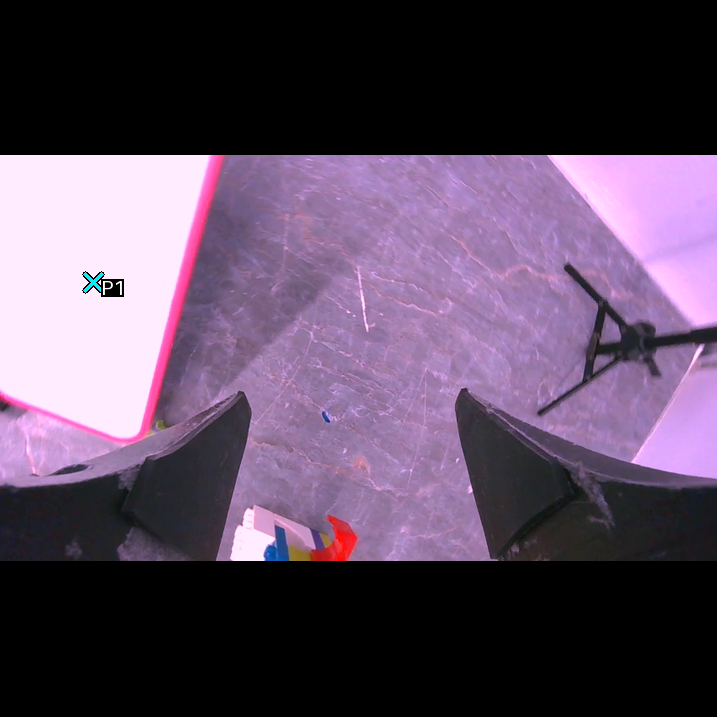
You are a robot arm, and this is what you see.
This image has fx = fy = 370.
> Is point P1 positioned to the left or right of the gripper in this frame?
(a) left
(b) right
(a)
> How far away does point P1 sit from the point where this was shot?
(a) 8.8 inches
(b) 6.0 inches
(a)
